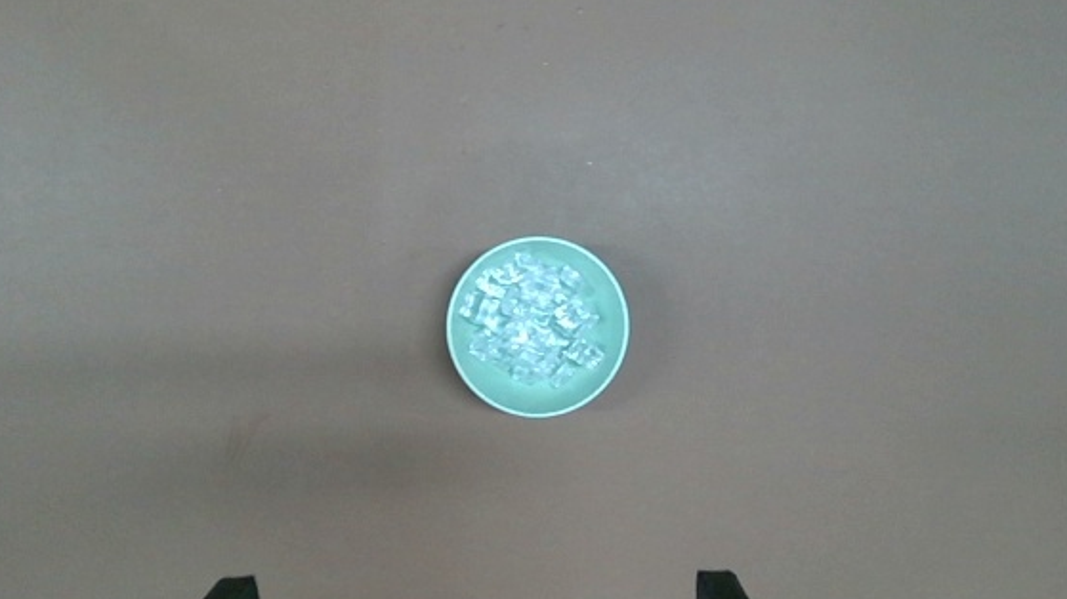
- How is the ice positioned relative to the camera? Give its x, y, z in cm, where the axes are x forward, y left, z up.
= (57.4, 0.0, -0.1)
